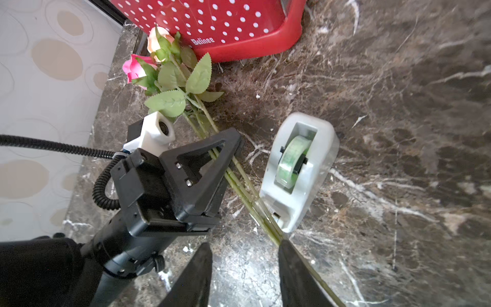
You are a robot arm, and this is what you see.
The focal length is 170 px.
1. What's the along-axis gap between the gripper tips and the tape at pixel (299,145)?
8.7 cm
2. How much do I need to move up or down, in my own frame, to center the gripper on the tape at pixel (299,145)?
2.1 cm up
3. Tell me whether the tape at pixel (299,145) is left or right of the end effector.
right
